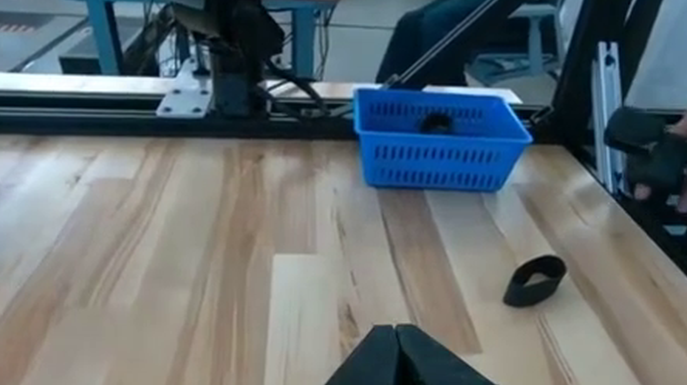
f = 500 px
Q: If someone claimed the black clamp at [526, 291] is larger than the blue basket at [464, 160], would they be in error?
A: yes
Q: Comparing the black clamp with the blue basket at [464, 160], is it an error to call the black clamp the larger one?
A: yes
